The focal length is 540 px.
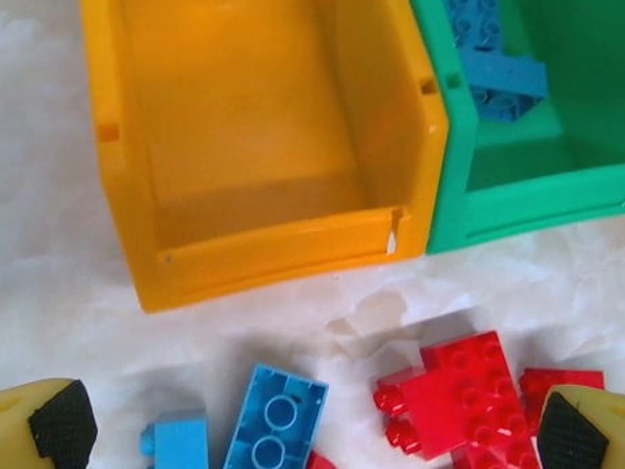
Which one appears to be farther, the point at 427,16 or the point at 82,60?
the point at 82,60

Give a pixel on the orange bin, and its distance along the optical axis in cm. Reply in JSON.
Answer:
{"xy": [266, 242], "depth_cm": 20.9}

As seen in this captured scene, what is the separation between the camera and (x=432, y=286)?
0.263 m

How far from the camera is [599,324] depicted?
276 mm

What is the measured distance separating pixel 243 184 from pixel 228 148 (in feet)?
0.062

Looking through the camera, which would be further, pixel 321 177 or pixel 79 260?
pixel 321 177

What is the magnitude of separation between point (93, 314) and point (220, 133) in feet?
0.329

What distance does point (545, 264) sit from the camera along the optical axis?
0.909ft

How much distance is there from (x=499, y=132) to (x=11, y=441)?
26.8cm

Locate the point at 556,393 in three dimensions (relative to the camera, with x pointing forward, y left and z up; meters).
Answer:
(0.091, -0.041, -0.027)

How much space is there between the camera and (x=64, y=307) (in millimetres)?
229

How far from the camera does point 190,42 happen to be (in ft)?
0.861

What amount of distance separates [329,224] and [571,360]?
0.150 metres

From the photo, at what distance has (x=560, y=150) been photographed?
0.290 meters

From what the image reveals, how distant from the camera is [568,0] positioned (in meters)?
0.270

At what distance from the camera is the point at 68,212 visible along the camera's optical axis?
9.34 inches

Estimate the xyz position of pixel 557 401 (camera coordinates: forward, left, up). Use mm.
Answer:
(89, -41, -28)

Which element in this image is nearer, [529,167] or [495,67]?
[495,67]
